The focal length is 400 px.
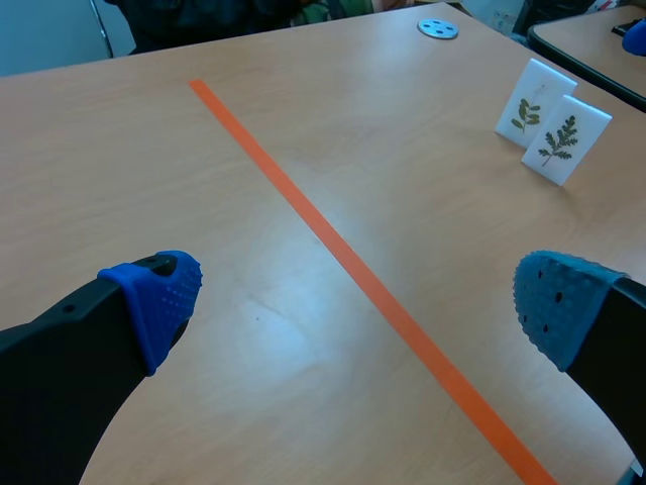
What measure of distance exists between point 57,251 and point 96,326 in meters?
0.307

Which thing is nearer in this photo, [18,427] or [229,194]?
[18,427]

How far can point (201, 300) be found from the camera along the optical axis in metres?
0.314

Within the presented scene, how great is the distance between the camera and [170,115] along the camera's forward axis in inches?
17.66

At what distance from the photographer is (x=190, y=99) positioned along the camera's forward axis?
1.547 ft

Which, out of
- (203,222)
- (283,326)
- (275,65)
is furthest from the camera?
(275,65)

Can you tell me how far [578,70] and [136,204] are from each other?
735 millimetres

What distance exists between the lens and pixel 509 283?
14.28 inches

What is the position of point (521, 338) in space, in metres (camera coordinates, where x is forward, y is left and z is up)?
(0.328, -0.162, -0.073)

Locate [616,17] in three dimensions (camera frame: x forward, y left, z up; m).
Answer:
(0.836, -0.614, 0.495)

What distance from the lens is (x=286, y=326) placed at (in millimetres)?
310

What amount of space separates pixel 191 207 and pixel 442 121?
1.096 ft

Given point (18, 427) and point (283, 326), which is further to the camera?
point (283, 326)

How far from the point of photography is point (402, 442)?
0.268 m

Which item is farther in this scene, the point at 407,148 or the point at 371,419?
the point at 407,148

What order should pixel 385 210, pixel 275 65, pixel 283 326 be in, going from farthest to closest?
pixel 275 65
pixel 385 210
pixel 283 326

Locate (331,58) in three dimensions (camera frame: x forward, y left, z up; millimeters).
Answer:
(572, -7, 279)

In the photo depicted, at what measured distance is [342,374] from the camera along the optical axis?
292 millimetres

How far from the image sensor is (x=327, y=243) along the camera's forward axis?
36.4 centimetres

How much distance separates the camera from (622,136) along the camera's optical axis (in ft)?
1.796

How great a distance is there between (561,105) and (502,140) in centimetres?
8.6

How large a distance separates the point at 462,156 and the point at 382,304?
23.9 cm

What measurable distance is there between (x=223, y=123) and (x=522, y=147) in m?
0.370
